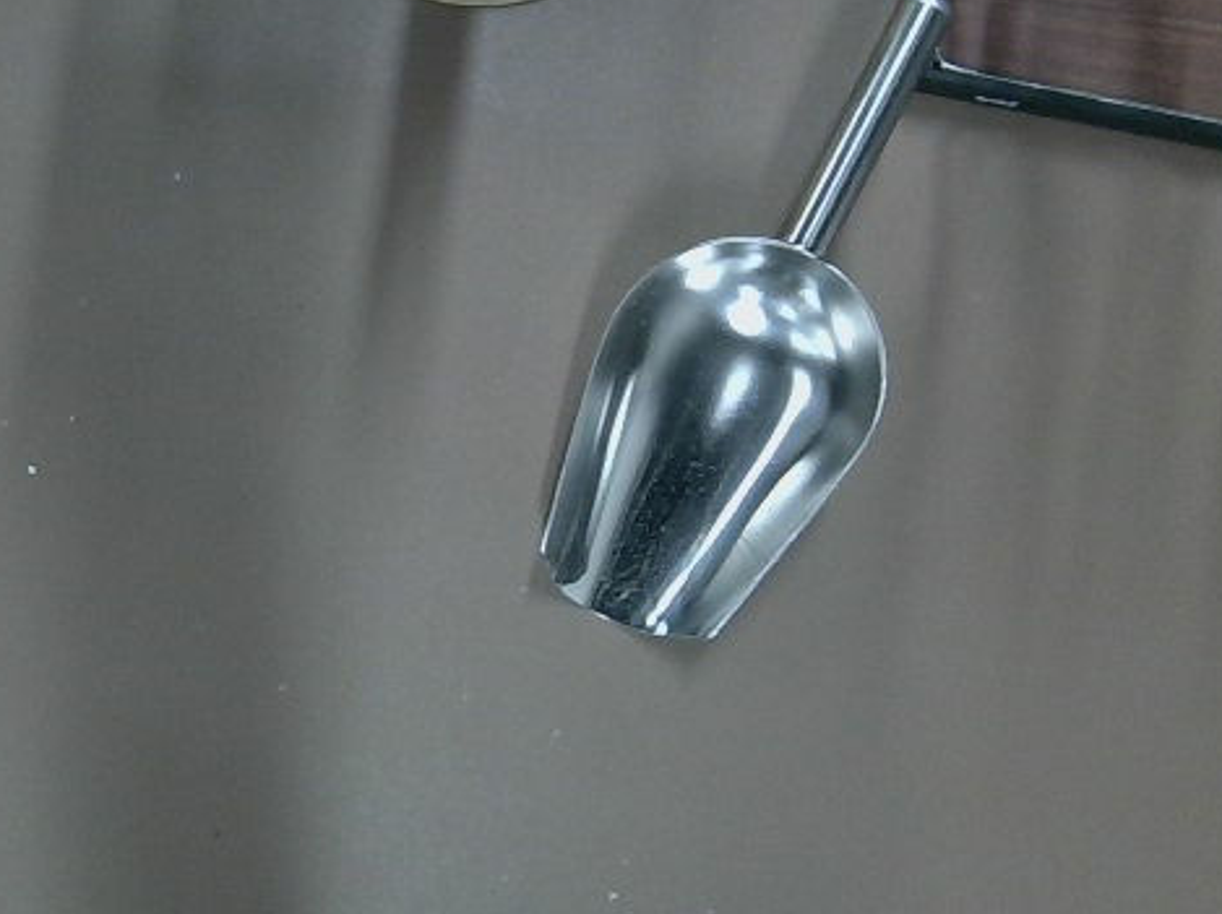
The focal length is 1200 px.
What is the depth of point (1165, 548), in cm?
45.7
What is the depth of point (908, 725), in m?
0.451
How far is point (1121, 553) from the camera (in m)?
0.456
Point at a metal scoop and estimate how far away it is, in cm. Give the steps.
Position in the image: (736, 384)
Opposite edges: (689, 250), (883, 391)
Size in the image = √((883 - 689)² + (391 - 250)²) = 240 px
Physical size ≈ 8.5 cm
Depth = focal length × physical size / size in the image = 1200 × 8.5 / 240 = 42.5 cm
